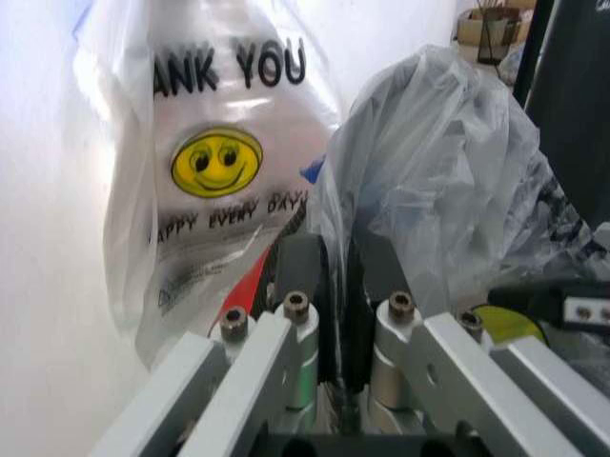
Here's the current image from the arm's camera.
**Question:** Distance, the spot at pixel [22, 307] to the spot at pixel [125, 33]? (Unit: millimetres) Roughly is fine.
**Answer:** about 270 millimeters

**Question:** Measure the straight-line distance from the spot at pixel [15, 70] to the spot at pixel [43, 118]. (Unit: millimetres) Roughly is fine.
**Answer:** about 35 millimeters

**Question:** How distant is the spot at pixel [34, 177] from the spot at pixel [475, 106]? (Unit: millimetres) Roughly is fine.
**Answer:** about 399 millimeters

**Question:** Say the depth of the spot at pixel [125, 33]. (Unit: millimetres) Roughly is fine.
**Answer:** about 256 millimeters

